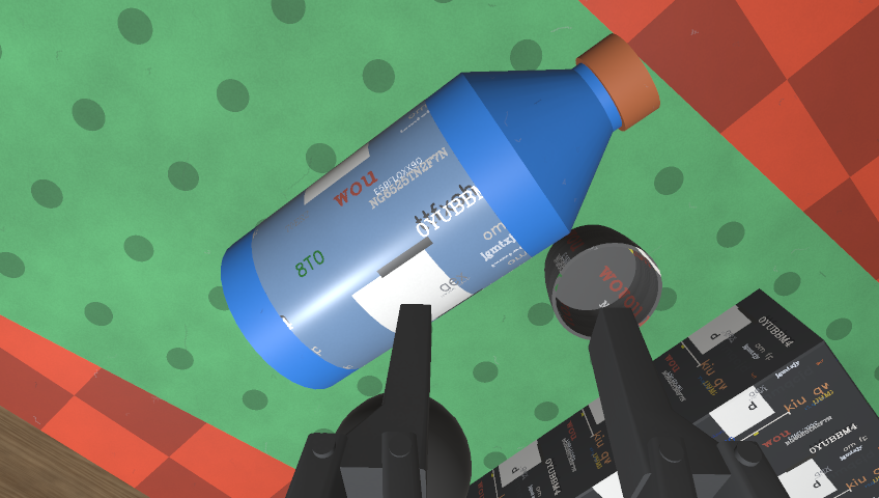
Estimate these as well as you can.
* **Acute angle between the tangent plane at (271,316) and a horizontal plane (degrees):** 21
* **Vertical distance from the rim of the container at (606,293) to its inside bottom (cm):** 2.1
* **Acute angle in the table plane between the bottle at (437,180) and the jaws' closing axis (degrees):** 37
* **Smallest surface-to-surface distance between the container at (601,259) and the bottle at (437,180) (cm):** 1.7
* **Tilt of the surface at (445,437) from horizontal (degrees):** 76
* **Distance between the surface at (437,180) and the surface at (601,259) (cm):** 10.8
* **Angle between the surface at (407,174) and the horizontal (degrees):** 42
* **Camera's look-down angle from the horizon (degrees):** 67
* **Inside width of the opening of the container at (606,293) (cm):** 4.3
